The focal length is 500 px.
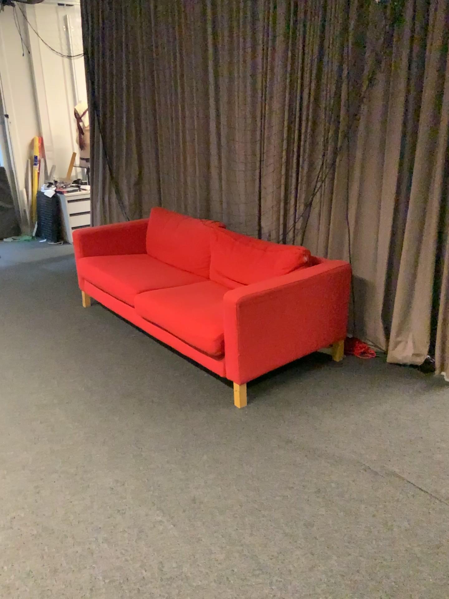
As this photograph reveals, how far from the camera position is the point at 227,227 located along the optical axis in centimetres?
412

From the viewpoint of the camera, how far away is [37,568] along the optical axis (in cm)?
174

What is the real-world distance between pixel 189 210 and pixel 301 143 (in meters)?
1.50

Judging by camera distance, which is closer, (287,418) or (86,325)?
(287,418)

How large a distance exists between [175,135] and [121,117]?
2.62ft

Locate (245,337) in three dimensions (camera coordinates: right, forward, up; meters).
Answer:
(0.11, 2.58, -0.23)

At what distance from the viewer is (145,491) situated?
208 centimetres

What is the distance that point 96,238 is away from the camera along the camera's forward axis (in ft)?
13.2

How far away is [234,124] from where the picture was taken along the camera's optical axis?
12.3 ft

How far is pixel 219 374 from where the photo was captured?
269 centimetres

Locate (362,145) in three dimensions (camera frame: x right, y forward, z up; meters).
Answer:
(0.82, 2.95, 0.88)

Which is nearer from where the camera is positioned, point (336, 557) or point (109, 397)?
point (336, 557)

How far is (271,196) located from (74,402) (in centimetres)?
190

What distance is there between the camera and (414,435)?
2381 mm

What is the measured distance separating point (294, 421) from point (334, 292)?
2.68 ft

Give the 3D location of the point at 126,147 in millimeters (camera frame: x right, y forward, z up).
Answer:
(-951, 4871, 1423)

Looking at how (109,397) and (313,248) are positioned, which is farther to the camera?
(313,248)

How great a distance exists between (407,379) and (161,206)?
2806mm

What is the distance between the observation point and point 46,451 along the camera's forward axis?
234 cm

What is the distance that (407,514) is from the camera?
1929 millimetres

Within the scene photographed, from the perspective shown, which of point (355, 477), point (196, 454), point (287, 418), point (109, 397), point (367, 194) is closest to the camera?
point (355, 477)

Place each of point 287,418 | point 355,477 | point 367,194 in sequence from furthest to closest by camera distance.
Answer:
1. point 367,194
2. point 287,418
3. point 355,477

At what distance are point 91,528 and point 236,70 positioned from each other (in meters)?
3.10
